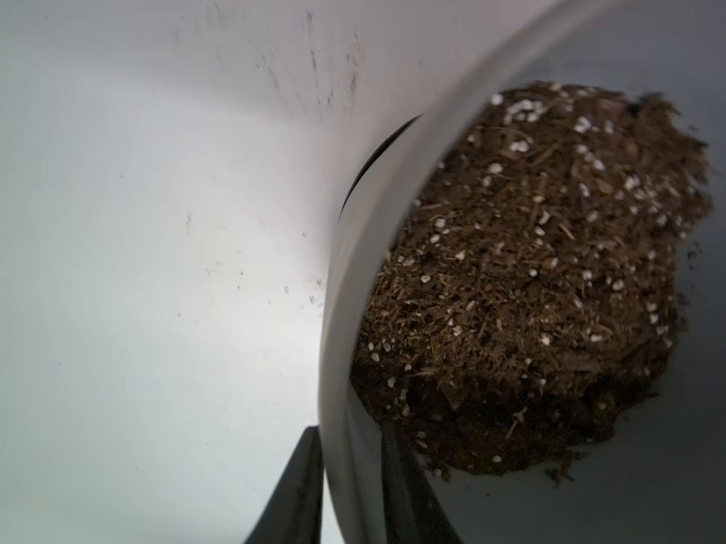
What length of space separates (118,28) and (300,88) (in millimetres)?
127

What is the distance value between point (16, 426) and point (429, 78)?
42.9 centimetres

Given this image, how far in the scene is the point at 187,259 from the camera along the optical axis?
0.773ft

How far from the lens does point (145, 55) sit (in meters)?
0.21

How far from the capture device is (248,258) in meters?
0.24

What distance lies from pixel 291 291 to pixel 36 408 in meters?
0.24

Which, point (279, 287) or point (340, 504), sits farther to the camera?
point (279, 287)

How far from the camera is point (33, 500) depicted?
0.27m

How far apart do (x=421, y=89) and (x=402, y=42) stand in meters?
0.03

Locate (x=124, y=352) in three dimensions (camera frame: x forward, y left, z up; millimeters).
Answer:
(246, 197, -62)

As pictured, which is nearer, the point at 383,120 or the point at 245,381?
the point at 383,120

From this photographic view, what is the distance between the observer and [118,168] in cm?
21.9

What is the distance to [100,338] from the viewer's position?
0.794 ft

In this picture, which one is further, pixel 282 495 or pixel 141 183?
pixel 141 183

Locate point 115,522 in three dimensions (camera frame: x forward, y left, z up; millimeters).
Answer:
(282, 233, -220)

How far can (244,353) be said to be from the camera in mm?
254

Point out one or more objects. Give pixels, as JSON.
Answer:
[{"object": "soil", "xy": [537, 282]}]

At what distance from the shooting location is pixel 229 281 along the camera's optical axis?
0.24 meters
